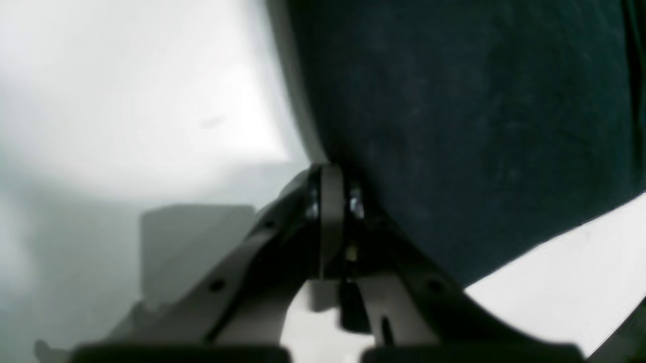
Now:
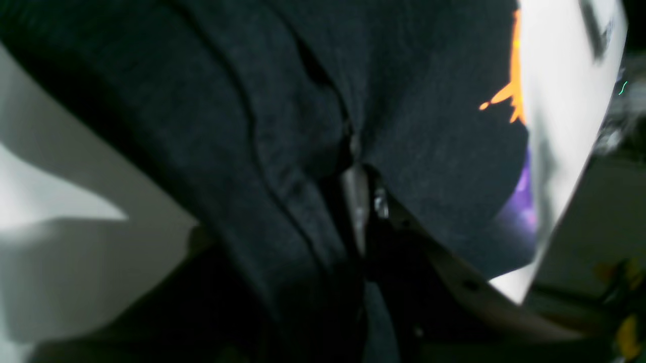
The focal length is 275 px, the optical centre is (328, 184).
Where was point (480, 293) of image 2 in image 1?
on the gripper
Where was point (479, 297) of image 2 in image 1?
on the gripper
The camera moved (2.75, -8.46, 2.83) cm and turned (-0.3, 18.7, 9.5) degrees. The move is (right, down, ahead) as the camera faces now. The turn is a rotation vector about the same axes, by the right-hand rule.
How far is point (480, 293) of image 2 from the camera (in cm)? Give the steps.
Match in image 1: it moves with the camera, so can't triangulate
Depth ≈ 5.7 cm
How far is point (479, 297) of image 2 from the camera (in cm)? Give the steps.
Match in image 1: it moves with the camera, so can't triangulate
Depth ≈ 5.6 cm
